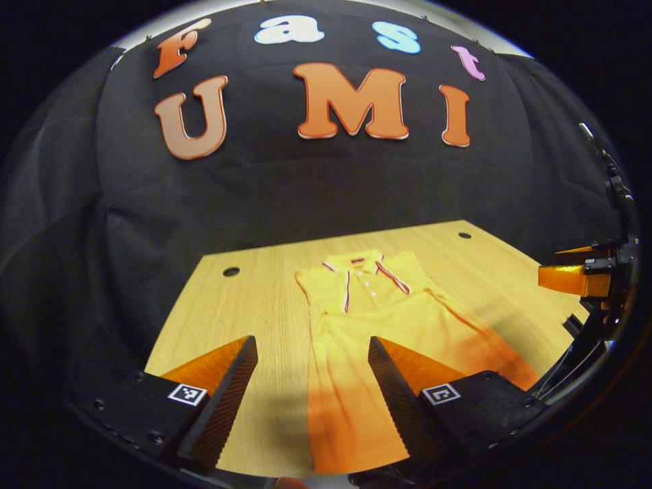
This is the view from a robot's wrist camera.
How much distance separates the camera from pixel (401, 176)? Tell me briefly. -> Around 663 mm.
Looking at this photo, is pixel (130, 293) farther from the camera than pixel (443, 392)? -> yes
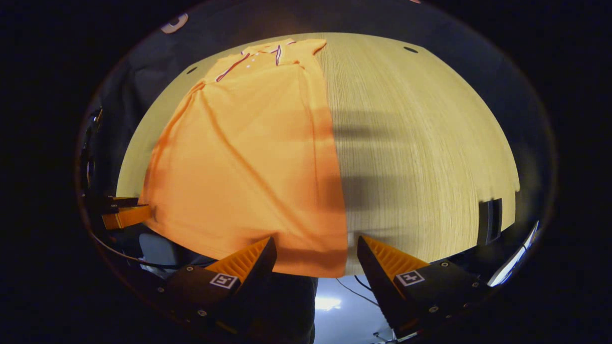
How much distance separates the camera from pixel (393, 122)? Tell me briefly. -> Around 180 mm.
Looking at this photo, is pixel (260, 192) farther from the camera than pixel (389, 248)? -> yes
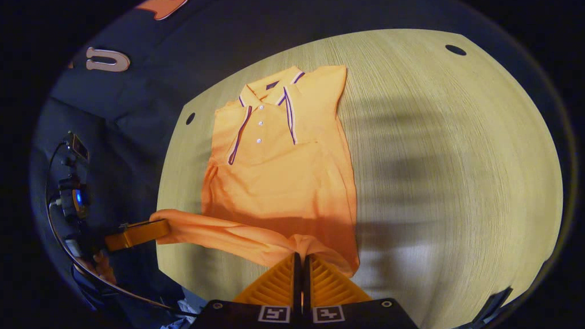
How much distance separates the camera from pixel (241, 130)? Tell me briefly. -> Around 370 mm.
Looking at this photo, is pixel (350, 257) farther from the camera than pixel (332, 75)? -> no
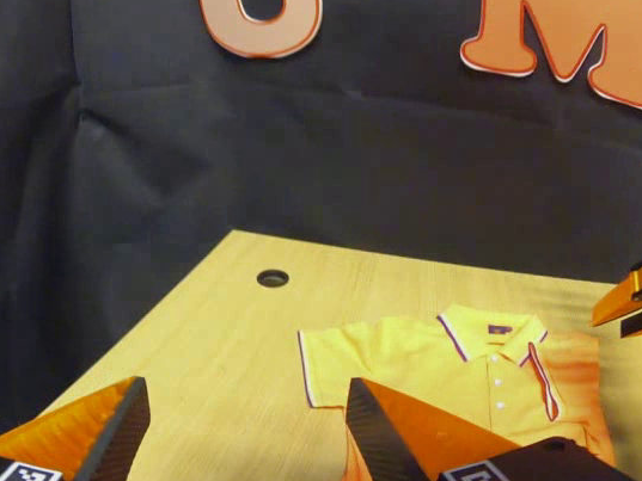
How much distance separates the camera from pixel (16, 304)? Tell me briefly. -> Around 557 mm.
